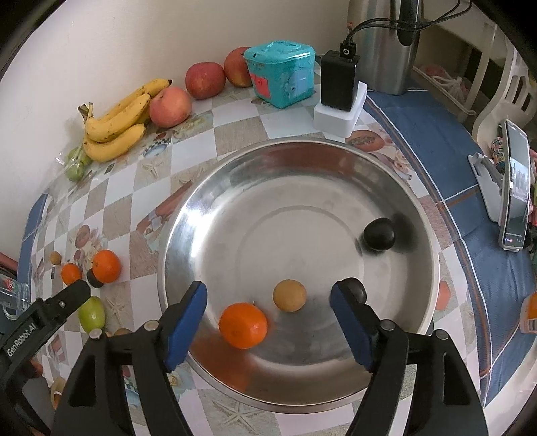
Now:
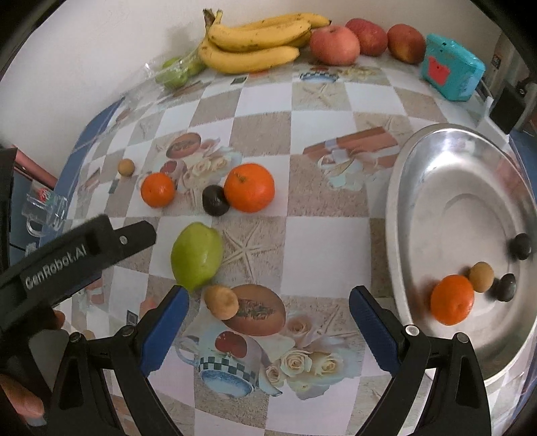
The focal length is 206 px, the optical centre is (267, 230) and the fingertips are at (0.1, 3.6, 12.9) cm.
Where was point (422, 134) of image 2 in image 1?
[197, 186]
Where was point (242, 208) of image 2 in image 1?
[103, 281]
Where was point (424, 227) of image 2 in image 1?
[218, 262]
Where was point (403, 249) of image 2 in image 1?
[184, 291]
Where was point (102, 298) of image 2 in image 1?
[64, 356]
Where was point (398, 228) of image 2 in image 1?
[169, 278]
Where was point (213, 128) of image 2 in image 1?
[94, 219]
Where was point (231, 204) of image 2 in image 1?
[99, 280]
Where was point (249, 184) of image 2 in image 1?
[100, 267]
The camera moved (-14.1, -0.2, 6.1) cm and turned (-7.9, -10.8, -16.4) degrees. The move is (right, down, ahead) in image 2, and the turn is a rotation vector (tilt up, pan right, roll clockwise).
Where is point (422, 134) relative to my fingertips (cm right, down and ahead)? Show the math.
Match in image 1: (197, 186)
Lens distortion: too large to triangulate
Depth ≈ 12.1 cm
Right of the camera ≈ 12.8 cm
Down from the camera ≈ -7.9 cm
Offset = (right, down, depth) - fingertips = (12.8, -7.9, 12.1) - (0.1, 3.6, 12.9) = (12.7, -11.5, -0.8) cm
Is that point where the fingertips would close? no
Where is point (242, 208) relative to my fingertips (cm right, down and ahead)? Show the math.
Match in image 1: (103, 281)
Lens distortion: too large to triangulate
Depth ≈ 15.4 cm
Right of the camera = (x - centre x) × depth / focal length = (242 - 267) × 15.4 / 206 = -1.9 cm
Down from the camera = (y - centre y) × depth / focal length = (208 - 230) × 15.4 / 206 = -1.6 cm
Offset = (right, down, depth) - fingertips = (-1.9, -1.6, 15.4) - (0.1, 3.6, 12.9) = (-2.0, -5.2, 2.5) cm
Is that point where the fingertips would close? no
